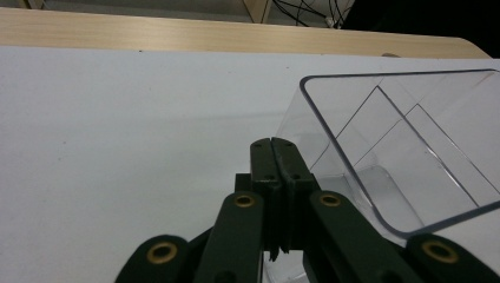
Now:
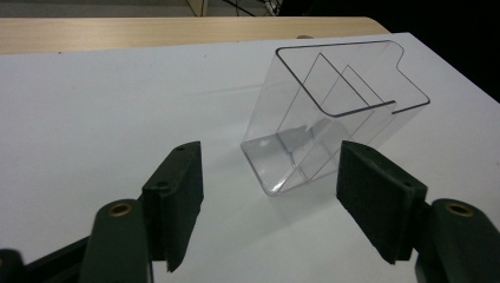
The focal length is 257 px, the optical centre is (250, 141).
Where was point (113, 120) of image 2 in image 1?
[188, 131]
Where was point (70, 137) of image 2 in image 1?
[142, 145]
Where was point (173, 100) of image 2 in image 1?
[253, 115]
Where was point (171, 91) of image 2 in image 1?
[251, 104]
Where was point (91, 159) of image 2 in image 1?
[162, 175]
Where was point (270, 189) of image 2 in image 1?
hidden
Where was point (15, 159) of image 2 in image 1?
[86, 165]
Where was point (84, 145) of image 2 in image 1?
[156, 157]
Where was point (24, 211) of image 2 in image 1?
[87, 230]
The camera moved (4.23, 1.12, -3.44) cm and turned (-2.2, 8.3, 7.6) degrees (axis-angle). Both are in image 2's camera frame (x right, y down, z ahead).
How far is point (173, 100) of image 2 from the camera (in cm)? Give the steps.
Same point in image 1: (253, 115)
Lens distortion: small
Without the rotation = (253, 115) rotated by (2.2, -8.3, -7.6) degrees = (211, 107)
Disparity in x = 211 - 173 = 38 px
Pixels from centre = 211 - 250 = -39 px
Depth = (focal length × move right - pixels from centre × move ahead) / disparity = (257 × 4.23 - (-39) × (-3.44)) / 38 = (1087.11 - 134.16) / 38 = 952.95 / 38 = 25.1 cm
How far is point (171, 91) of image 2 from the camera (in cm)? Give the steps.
Same point in image 1: (251, 104)
Lens distortion: small
Without the rotation = (251, 104) rotated by (2.2, -8.3, -7.6) degrees = (208, 96)
Disparity in x = 208 - 171 = 37 px
Pixels from centre = 208 - 250 = -42 px
Depth = (focal length × move right - pixels from centre × move ahead) / disparity = (257 × 4.23 - (-42) × (-3.44)) / 37 = (1087.11 - 144.48) / 37 = 942.63 / 37 = 25.5 cm
